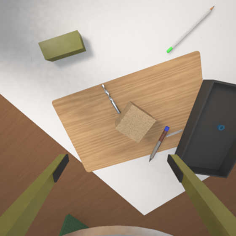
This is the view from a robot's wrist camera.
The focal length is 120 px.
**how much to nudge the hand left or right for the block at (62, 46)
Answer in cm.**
12.5 centimetres left.

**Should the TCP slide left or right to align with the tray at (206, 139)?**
Right.

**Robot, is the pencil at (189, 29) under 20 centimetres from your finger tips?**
No.

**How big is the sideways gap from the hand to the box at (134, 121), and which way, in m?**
0.040 metres right.

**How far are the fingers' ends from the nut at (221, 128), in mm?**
399 millimetres.

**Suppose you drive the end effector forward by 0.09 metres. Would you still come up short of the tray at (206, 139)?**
Yes.

